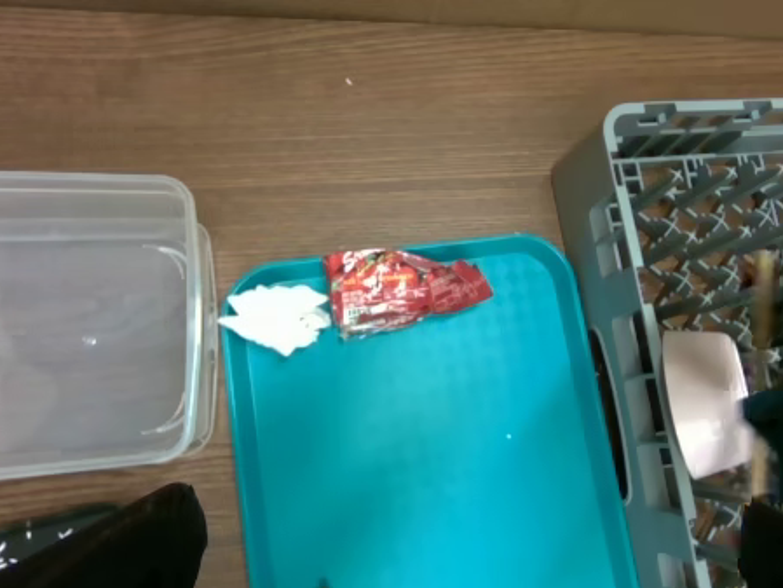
**how much further forward from the gripper tips to the red wrapper @ <393, 287>
(A) 0.36 m
(B) 0.54 m
(C) 0.24 m
(D) 0.80 m**
A

**how far from the tissue @ <281, 320> are the gripper tips right now
(A) 0.39 m
(B) 1.00 m
(C) 0.62 m
(D) 1.60 m**
A

**Determine the left-right offset of the red wrapper @ <393, 287> from the fingertips.
(A) left 0.07 m
(B) right 0.07 m**
A

